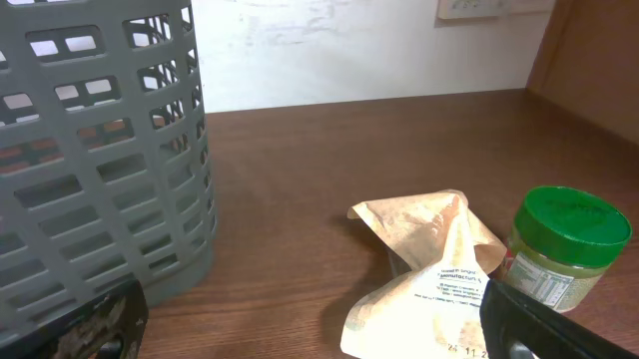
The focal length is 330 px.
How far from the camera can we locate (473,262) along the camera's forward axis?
0.728 feet

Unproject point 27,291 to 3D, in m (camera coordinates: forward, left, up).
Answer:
(0.202, 0.182, -0.071)

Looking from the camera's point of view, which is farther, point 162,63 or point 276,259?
point 276,259

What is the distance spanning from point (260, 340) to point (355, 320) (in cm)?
7.9

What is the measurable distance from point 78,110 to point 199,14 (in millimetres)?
419

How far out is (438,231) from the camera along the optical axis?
257 millimetres

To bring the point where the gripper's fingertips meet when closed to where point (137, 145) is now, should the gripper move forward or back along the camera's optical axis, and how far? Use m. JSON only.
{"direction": "forward", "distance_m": 0.089}

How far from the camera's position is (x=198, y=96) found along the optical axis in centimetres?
21.0

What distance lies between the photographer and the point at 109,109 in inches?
6.44

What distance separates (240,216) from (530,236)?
0.274 m

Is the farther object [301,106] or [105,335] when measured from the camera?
[301,106]

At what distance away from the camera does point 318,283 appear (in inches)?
11.41

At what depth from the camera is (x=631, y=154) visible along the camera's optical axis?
457mm

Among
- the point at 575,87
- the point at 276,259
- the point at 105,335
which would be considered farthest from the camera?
the point at 575,87

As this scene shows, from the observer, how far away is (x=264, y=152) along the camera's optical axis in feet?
1.568

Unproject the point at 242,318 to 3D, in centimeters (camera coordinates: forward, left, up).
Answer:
(26.3, 6.1, -11.5)

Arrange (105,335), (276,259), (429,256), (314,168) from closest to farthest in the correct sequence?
1. (105,335)
2. (429,256)
3. (276,259)
4. (314,168)

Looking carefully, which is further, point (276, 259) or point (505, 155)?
point (505, 155)

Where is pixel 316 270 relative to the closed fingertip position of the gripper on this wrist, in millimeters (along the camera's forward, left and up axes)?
(207, 0, -51)

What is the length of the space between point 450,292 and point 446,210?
0.230 feet

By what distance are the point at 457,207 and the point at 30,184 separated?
277 millimetres

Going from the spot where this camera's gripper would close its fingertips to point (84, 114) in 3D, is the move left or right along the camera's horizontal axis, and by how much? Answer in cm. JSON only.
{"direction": "left", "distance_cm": 11.4}

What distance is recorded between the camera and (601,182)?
40.3cm

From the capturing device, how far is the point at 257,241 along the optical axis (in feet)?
1.092

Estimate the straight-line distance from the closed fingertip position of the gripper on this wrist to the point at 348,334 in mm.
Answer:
148

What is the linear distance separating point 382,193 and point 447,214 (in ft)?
0.453

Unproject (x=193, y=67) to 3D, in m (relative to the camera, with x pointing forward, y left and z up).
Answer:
(0.199, 0.076, 0.069)
